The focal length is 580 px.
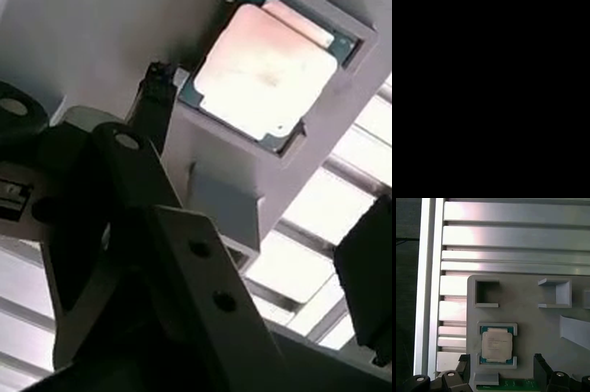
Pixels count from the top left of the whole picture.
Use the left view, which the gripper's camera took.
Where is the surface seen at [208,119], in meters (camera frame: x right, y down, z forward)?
(0.005, -0.030, 0.226)

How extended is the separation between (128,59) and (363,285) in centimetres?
13.6

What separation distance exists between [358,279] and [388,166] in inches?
5.10

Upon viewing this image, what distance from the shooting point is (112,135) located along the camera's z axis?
0.361 feet

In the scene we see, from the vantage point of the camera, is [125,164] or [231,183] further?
[231,183]

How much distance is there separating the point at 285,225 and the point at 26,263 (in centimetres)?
13.1

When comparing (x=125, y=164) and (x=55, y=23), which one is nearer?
(x=125, y=164)

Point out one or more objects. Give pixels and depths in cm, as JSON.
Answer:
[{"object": "cpu", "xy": [265, 73], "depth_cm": 21.2}]

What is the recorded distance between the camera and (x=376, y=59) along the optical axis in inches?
8.70

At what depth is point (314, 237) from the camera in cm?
28.0

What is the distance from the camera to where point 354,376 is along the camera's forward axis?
0.085m

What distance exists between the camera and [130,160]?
10.5 centimetres

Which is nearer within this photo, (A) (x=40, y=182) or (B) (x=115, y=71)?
(A) (x=40, y=182)

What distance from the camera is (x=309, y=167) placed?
24.9cm

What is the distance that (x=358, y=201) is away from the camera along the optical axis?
0.872ft

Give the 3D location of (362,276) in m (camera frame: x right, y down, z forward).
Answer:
(0.040, 0.020, 0.138)

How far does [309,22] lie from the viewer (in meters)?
0.204

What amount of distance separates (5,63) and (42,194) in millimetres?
146
